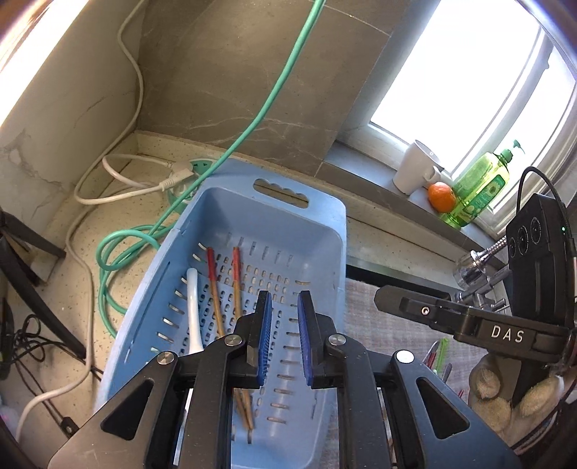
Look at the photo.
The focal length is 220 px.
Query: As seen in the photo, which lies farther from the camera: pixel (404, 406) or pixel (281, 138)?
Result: Pixel (281, 138).
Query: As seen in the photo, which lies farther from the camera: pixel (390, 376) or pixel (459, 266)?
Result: Pixel (459, 266).
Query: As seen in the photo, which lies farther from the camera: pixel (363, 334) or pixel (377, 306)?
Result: Pixel (363, 334).
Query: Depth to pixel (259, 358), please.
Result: 7.2 centimetres.
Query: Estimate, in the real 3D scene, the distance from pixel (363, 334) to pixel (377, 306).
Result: 13.2 centimetres.
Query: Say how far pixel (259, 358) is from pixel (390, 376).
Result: 4.7 centimetres.
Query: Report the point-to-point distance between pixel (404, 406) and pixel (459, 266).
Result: 32.0 centimetres.
